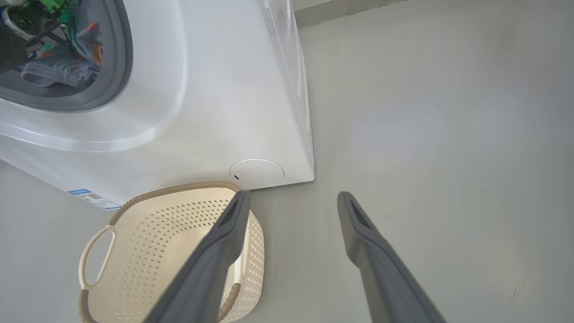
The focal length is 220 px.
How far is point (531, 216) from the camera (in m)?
0.32
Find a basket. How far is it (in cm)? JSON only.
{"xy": [157, 233], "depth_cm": 44.1}
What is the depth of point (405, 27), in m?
0.70
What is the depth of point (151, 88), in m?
0.28
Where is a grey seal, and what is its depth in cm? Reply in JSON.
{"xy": [120, 67], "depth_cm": 25.9}
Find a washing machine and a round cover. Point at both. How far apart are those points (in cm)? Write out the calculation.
Washing machine: pixel (215, 89), depth ≈ 26.8 cm
Round cover: pixel (257, 173), depth ≈ 42.0 cm
Difference in the image plane ≈ 11.4 cm
Depth difference = 42.0 - 26.8 = 15.2 cm
Distance = √(difference in the image plane² + depth difference²) = √(11.4² + 15.2²) = 19.0 cm
